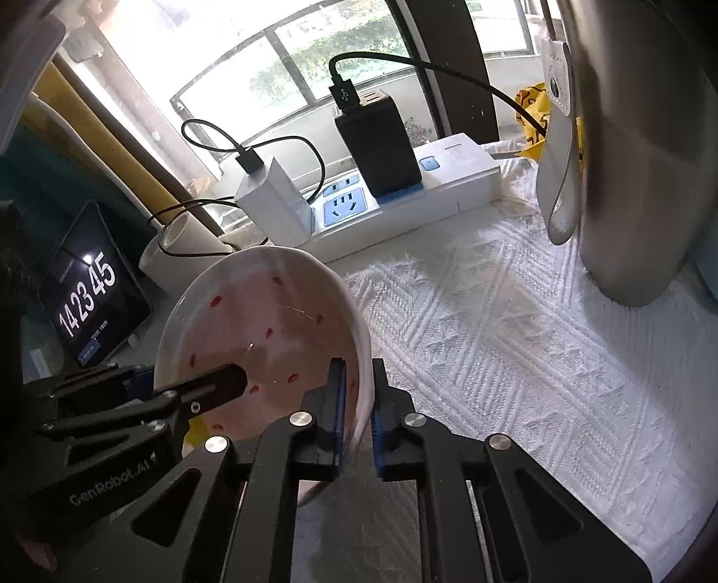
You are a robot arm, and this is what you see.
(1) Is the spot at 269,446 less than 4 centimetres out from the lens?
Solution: no
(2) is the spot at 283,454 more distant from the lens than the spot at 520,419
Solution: no
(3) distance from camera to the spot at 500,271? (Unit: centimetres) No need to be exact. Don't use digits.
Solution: fifteen centimetres
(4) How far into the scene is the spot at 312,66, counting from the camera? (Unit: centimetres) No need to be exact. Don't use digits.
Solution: one hundred twenty-one centimetres
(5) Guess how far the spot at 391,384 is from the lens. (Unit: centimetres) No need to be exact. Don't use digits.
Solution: fourteen centimetres
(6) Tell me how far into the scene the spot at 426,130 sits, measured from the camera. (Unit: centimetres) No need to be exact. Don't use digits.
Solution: one hundred twenty-seven centimetres
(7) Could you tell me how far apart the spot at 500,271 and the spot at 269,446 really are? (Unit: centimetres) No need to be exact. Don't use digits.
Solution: fifteen centimetres
